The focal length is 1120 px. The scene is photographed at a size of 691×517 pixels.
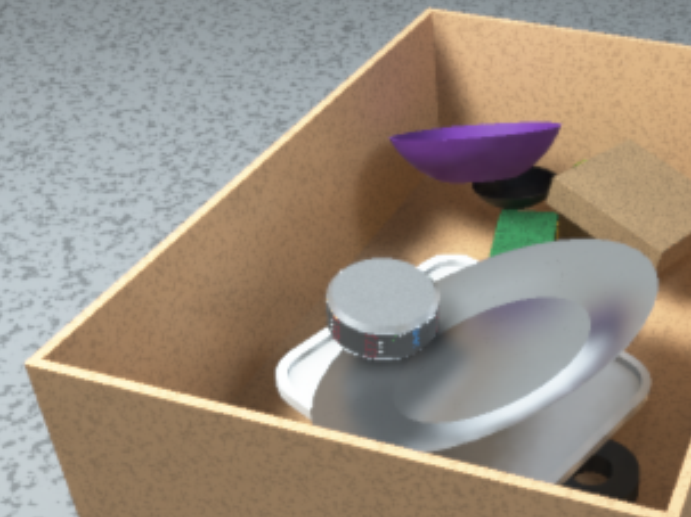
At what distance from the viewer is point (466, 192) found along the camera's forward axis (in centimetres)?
116.8

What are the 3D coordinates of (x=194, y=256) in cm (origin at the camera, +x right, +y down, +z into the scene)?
(-10.5, -0.1, 84.4)

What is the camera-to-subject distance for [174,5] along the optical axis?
166.3cm

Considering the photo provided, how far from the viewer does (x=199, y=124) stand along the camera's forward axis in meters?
1.350

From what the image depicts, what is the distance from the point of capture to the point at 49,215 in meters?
1.204

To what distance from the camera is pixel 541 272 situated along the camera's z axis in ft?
2.841

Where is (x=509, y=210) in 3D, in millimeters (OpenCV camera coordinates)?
(154, -46, 1054)

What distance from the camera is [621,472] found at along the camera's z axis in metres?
0.782

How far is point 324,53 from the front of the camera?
1.494m

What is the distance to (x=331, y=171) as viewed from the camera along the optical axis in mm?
1010

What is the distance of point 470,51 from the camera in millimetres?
1143
